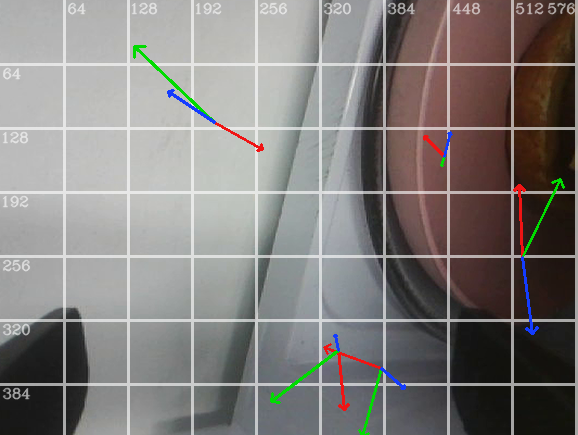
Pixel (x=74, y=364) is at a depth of eleven centimetres.
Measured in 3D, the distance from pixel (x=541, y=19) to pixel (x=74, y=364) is twenty-seven centimetres.
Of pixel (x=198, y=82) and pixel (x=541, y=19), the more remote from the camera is pixel (x=541, y=19).
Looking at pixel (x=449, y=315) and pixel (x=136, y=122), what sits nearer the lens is pixel (x=136, y=122).
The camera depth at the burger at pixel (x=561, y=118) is twenty-seven centimetres.
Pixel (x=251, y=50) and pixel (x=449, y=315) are sixteen centimetres apart.
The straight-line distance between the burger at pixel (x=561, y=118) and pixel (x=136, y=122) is twenty centimetres.
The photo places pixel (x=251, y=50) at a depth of twenty-five centimetres.
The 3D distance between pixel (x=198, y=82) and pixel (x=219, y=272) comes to nine centimetres.
